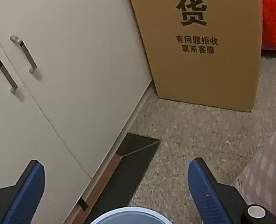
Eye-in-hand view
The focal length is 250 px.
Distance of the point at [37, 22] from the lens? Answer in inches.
Maybe 21.2in.
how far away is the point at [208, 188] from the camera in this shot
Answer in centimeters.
Depth: 9.5cm.
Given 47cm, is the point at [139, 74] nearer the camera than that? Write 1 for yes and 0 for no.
0
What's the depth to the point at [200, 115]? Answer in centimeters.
102.9cm from the camera.
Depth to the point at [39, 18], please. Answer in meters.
I'd say 0.539m.
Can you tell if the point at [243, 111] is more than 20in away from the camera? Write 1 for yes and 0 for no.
1
